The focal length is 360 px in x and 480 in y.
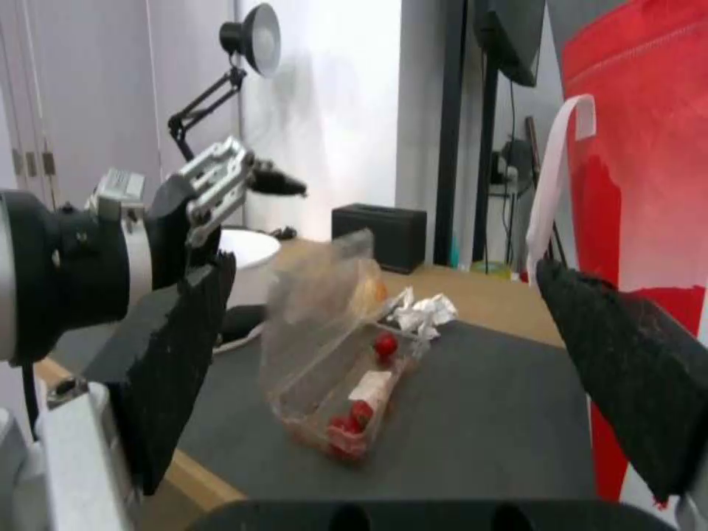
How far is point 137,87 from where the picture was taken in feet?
4.006

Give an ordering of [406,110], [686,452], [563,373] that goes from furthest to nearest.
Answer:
[406,110], [563,373], [686,452]

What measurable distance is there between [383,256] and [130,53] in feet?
3.383

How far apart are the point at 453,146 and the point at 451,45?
0.607 feet

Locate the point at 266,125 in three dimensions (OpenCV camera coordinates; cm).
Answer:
(-27.5, -32.3, 110.8)

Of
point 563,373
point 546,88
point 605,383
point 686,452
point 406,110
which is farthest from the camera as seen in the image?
point 546,88

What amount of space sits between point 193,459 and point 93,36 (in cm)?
116.0

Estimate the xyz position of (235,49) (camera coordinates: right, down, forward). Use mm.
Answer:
(-295, -398, 879)

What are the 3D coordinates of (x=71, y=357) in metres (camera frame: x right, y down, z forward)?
(-0.385, 0.094, 0.483)

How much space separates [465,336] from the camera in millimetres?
585

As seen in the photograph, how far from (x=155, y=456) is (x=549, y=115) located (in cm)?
304.6

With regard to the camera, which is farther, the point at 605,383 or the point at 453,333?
the point at 453,333

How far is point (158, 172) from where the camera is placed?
1326 mm

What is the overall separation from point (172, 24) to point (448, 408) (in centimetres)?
127.3

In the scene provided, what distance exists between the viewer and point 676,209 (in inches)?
7.73

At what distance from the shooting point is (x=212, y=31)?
3.653 ft

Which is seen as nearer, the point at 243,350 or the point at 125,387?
the point at 125,387

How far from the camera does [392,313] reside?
1.850 ft

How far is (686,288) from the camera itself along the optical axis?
195 millimetres

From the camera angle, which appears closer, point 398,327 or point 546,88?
point 398,327

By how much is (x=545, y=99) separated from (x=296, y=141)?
90.50 inches

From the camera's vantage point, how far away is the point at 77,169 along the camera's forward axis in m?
1.044

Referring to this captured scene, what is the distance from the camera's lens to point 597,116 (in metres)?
0.240
